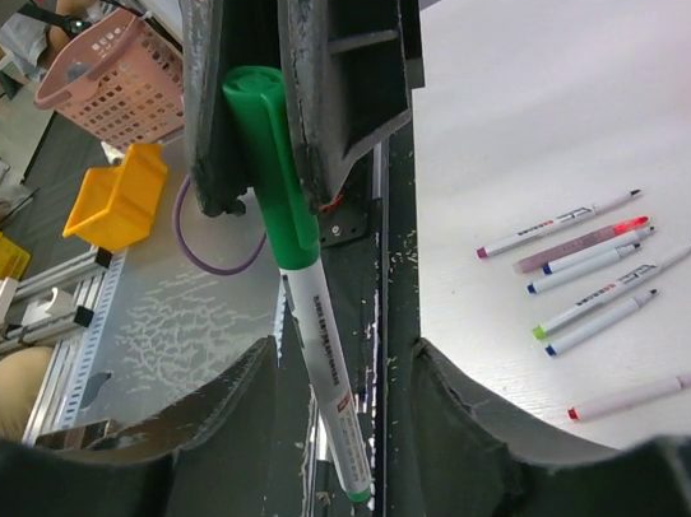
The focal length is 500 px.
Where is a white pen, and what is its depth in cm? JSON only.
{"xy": [648, 270], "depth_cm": 35.8}
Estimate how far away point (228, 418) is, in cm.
8.7
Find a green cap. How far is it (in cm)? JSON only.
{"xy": [254, 88], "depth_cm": 8.9}
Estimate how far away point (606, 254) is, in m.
0.381
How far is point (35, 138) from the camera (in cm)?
416.0
